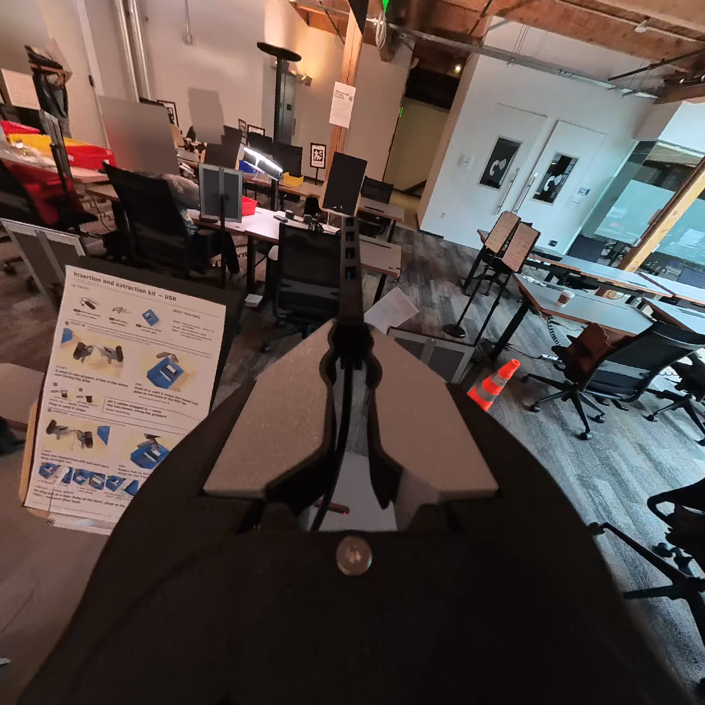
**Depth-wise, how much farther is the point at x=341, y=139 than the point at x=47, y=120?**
8.2 feet

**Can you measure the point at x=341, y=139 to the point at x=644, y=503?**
16.7 feet

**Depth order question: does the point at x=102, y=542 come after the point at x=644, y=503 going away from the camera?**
no

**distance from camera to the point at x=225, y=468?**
0.2 feet

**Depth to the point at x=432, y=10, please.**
15.1 feet

